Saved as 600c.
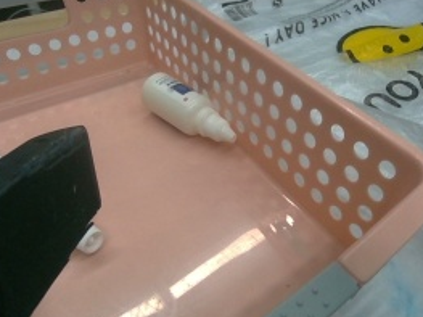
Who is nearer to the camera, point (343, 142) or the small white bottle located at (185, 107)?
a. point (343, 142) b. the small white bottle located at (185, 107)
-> a.
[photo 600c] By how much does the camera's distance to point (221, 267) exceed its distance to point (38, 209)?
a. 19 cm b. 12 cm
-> b.
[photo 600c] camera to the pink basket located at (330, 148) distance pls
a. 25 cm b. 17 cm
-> b.
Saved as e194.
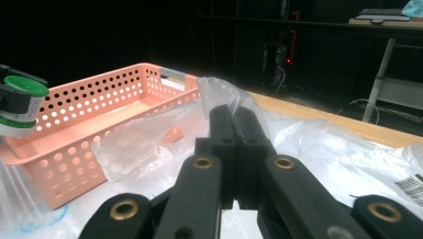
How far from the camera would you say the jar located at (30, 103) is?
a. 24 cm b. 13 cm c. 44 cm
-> a.
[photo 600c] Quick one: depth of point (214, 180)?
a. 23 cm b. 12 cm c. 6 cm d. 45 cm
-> a.
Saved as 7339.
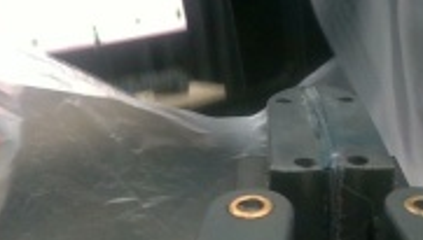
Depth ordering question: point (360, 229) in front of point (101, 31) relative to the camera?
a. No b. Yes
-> b.
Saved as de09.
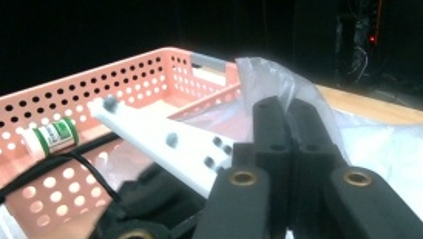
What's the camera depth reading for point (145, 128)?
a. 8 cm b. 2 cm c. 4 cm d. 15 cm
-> d.
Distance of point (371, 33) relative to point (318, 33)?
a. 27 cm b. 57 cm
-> b.
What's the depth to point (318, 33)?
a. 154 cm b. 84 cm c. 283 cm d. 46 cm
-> a.
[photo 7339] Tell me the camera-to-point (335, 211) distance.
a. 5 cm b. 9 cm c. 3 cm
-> b.
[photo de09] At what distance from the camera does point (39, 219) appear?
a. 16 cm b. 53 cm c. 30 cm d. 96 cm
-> c.
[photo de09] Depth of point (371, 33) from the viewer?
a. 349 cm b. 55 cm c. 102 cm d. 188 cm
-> d.
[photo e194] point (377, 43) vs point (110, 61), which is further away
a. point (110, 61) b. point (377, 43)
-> b.
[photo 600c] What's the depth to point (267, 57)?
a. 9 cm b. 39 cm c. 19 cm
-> c.
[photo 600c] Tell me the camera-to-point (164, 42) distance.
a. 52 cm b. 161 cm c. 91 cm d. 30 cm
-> d.
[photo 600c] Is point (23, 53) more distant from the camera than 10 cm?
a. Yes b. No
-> a.
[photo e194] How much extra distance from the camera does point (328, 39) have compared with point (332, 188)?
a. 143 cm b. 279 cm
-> a.
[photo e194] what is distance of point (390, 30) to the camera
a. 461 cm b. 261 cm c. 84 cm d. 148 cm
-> c.
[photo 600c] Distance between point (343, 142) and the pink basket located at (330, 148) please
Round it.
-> 1 cm
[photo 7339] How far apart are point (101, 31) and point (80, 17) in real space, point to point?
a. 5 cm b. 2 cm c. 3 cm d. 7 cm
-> d.
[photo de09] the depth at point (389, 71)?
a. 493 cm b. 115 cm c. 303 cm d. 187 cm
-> d.
